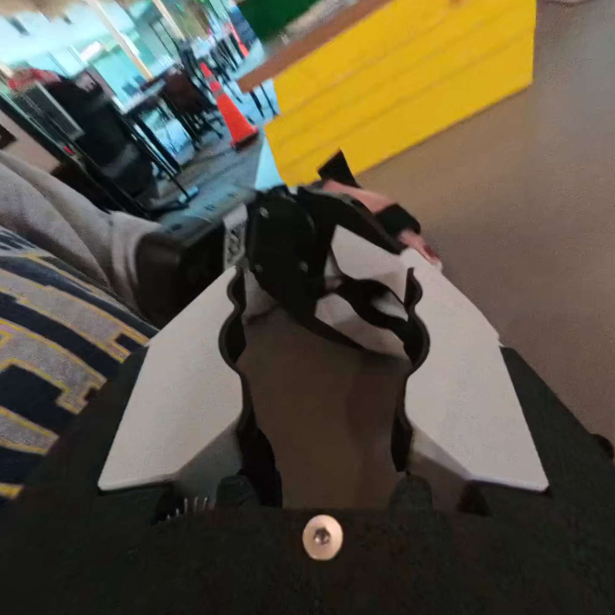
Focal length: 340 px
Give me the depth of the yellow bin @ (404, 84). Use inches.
Approximately 13.1 inches
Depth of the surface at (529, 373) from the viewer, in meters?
Approximately 0.080 meters
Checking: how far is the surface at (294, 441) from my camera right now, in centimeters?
Approximately 22.1 centimeters
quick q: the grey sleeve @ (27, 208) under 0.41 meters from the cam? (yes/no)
Yes
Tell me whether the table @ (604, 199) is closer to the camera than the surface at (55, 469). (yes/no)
No
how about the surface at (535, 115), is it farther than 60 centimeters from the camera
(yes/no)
No
